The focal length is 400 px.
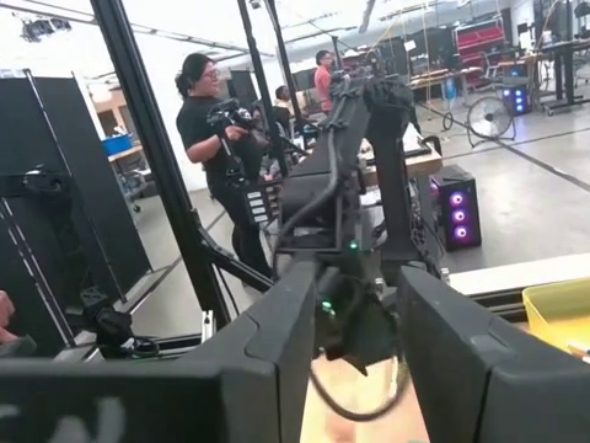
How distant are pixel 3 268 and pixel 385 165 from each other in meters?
2.491

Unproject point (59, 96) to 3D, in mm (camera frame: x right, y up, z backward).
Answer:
(-1597, 850, -2800)

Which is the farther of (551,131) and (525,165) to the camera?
(551,131)

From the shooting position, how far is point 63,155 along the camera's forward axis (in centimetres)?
272.1

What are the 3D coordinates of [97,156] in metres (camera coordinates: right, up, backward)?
(-1.489, 0.490, -3.110)

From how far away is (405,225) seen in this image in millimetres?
577

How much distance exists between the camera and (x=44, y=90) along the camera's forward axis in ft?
8.780

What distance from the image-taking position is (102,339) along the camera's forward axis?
81.6cm

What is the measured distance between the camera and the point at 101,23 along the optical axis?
1.943 ft

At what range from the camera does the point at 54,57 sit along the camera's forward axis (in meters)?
3.938

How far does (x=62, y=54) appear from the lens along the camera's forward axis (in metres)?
3.967

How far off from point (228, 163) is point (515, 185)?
284.4cm

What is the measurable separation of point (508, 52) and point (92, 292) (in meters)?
5.451

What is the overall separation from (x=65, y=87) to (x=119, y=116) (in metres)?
1.057

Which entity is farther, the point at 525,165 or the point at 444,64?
the point at 444,64

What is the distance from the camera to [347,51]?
4.635 m

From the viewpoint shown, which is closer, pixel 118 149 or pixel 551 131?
pixel 118 149

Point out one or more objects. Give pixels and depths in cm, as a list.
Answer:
- table (563,49): 467.0 cm
